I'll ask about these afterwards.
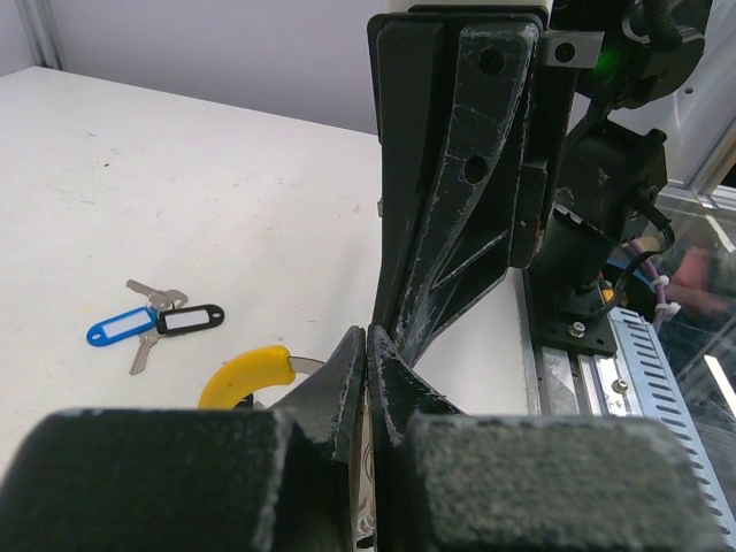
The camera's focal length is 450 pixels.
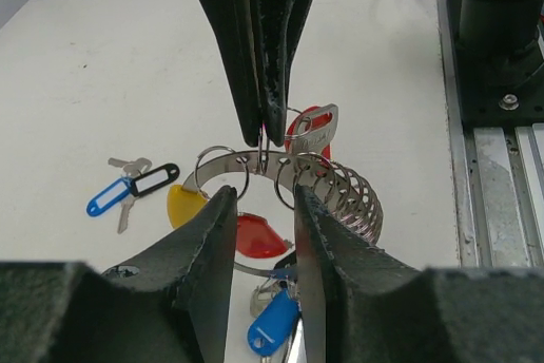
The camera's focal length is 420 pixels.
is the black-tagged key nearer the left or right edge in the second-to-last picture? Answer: Left.
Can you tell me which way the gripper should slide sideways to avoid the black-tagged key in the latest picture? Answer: Right.
